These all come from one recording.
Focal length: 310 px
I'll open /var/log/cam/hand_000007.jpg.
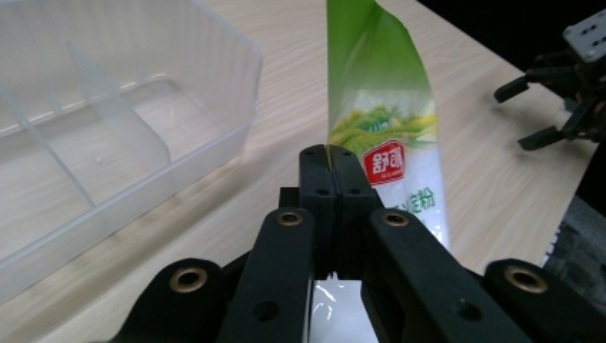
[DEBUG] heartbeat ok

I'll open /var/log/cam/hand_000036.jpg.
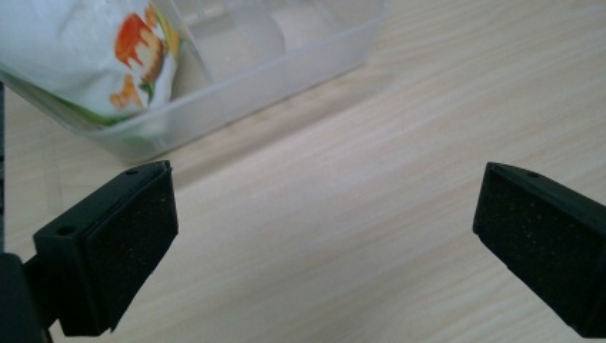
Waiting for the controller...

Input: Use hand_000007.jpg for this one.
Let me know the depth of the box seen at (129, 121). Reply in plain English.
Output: Looking through the camera, the box seen at (129, 121) is about 221 mm away.
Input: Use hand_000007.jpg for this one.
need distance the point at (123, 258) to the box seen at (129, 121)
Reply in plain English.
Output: The segment joining the point at (123, 258) and the box seen at (129, 121) has a length of 95 mm.
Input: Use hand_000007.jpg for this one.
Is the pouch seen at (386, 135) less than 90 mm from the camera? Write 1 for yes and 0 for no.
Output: 0
